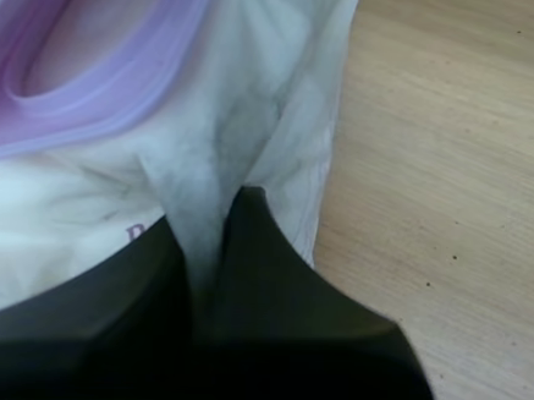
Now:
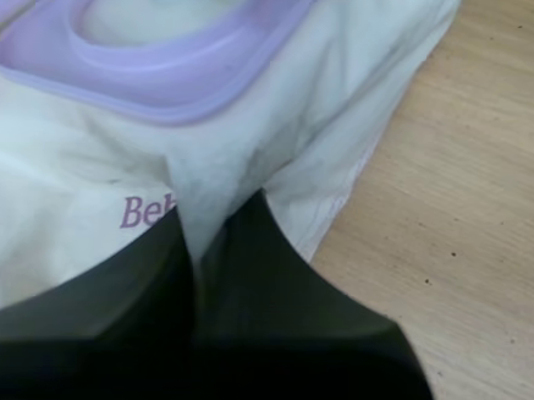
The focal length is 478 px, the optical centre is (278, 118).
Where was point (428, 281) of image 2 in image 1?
[429, 284]
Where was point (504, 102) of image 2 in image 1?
[503, 106]
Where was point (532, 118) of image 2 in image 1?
[531, 121]
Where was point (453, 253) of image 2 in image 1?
[454, 256]
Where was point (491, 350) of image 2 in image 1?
[493, 352]
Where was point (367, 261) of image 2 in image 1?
[368, 264]
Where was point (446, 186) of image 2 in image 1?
[447, 190]
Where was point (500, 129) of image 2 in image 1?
[500, 132]
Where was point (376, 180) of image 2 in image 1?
[378, 184]
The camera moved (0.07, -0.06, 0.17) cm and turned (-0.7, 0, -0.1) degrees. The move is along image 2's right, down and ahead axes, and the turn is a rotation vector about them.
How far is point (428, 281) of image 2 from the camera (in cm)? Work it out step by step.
Same point in image 1: (429, 284)
Lens distortion: small
With the camera's turn undone = (429, 284) rotated by (0.7, 0, 0.1) degrees = (428, 278)
Parallax in y = 278 - 281 = -3 px, too small to triangulate
Estimated depth ≈ 16.3 cm
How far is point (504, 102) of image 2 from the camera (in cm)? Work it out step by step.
Same point in image 1: (503, 106)
Lens distortion: small
With the camera's turn undone = (503, 106) rotated by (0.7, 0, 0.1) degrees = (503, 101)
Parallax in x = 503 - 504 = -1 px, too small to triangulate
Estimated depth ≈ 19.5 cm
